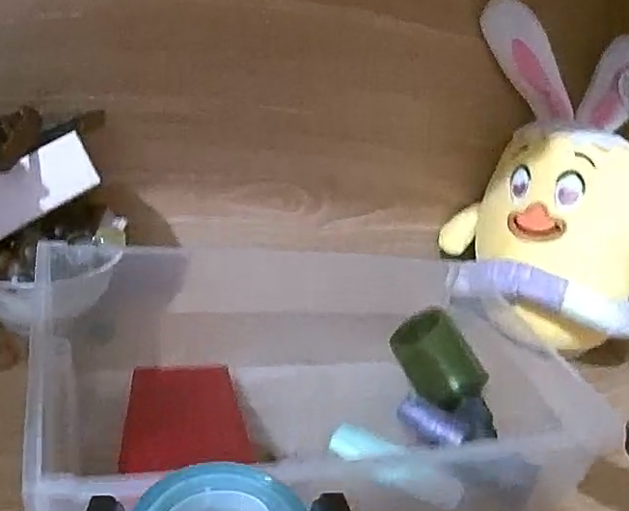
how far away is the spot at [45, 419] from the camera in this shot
Roughly 179 mm from the viewpoint.
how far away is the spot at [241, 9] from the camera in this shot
Roughly 377 mm from the viewpoint.
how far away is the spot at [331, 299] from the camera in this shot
Roughly 353 mm from the viewpoint.
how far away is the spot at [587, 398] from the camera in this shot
Roughly 272 mm from the viewpoint.
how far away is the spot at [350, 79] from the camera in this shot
Roughly 432 mm from the viewpoint.
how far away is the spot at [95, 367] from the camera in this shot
Roughly 313 mm from the viewpoint.
